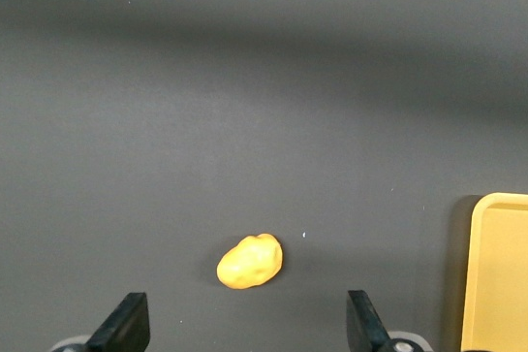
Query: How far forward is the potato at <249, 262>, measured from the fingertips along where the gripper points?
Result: 32.6cm
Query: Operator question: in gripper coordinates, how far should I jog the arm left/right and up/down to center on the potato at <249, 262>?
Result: Left: 2.1cm; down: 8.0cm
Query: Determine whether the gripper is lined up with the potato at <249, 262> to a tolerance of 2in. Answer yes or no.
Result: No
